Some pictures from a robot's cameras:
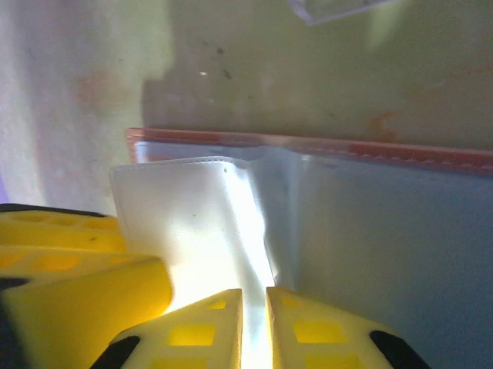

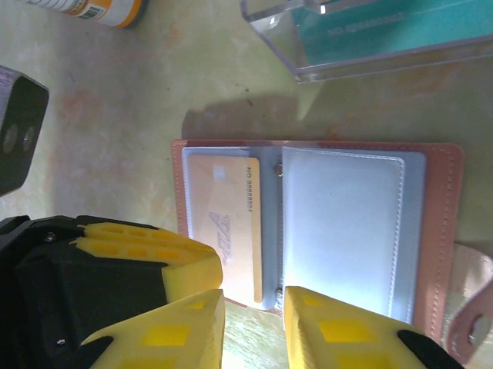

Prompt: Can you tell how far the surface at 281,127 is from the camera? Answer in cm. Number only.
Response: 15.8

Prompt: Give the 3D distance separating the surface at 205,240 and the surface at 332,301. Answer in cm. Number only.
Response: 12.3

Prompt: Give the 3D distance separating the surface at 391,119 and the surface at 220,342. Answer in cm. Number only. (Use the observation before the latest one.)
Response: 5.9

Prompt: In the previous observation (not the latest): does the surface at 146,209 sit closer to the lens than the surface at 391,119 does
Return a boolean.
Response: false

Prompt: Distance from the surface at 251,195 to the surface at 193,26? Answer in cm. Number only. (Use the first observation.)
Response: 5.7

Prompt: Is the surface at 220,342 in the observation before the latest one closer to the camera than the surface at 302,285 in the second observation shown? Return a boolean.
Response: true

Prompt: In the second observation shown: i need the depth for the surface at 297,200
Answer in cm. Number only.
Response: 14.8

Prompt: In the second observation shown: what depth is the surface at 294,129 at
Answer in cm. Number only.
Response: 15.4

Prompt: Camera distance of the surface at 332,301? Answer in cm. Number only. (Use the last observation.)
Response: 7.8

